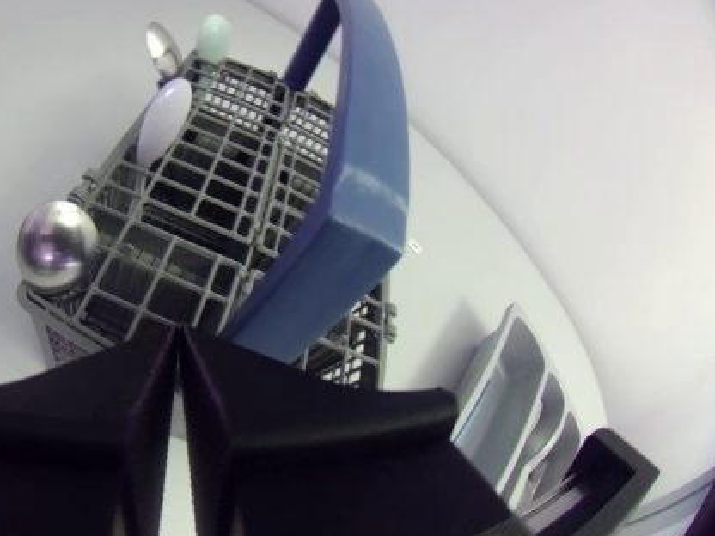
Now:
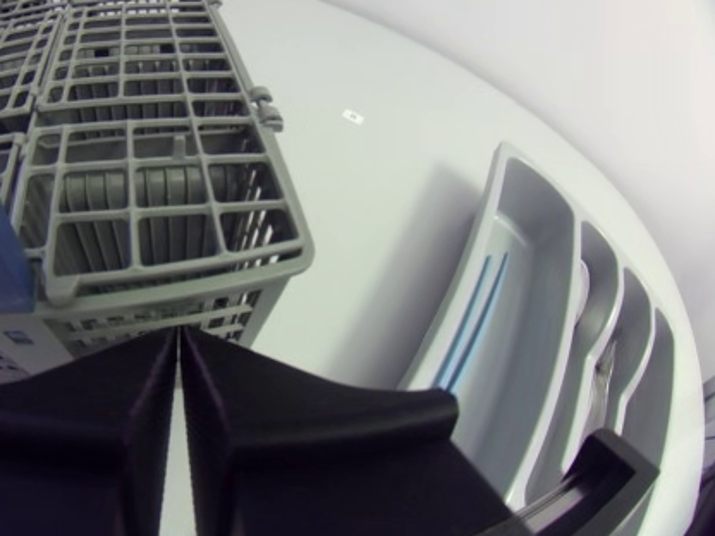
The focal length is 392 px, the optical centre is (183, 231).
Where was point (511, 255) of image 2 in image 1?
[492, 382]
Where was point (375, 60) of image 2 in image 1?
[437, 194]
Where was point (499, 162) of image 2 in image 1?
[508, 318]
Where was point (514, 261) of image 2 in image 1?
[494, 388]
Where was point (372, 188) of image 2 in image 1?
[419, 310]
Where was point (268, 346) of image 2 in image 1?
hidden
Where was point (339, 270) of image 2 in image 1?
[390, 369]
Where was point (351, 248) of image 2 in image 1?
[399, 354]
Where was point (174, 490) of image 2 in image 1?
hidden
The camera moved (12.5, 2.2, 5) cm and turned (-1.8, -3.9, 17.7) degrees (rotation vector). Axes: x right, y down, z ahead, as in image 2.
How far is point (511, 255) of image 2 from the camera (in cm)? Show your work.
Match in image 1: (492, 382)
Lens distortion: too large to triangulate
Depth by eye: about 22.4 cm
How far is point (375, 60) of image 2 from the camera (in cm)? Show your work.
Match in image 1: (437, 194)
Lens distortion: too large to triangulate
Depth by eye: about 37.9 cm
